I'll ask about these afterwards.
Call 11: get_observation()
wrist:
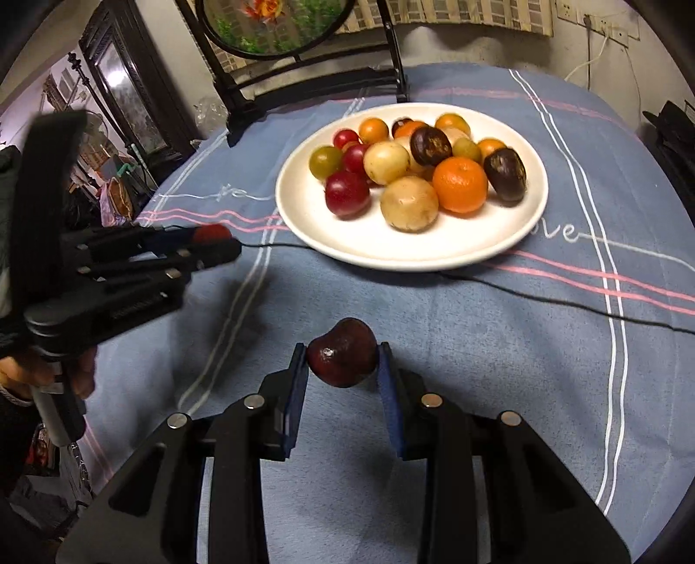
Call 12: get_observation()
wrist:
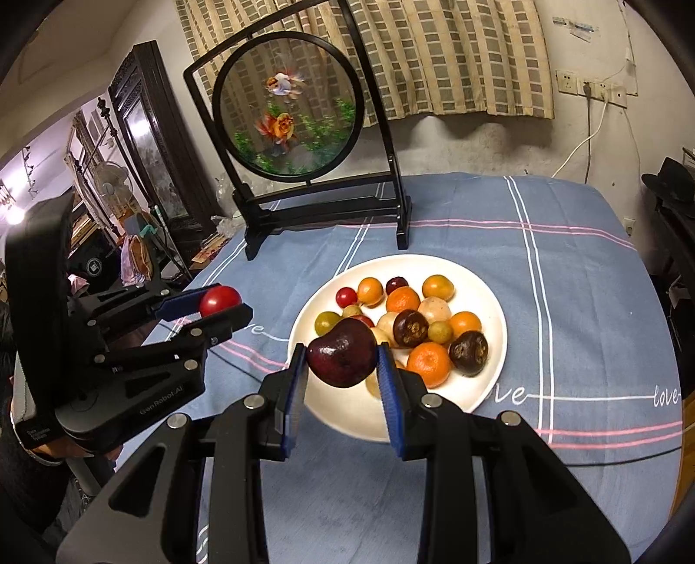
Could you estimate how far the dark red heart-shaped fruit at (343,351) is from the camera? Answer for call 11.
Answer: The estimated depth of the dark red heart-shaped fruit at (343,351) from the camera is 11.3 centimeters.
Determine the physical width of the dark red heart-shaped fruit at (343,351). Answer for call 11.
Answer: To grasp the dark red heart-shaped fruit at (343,351), the gripper must open about 3.3 centimeters.
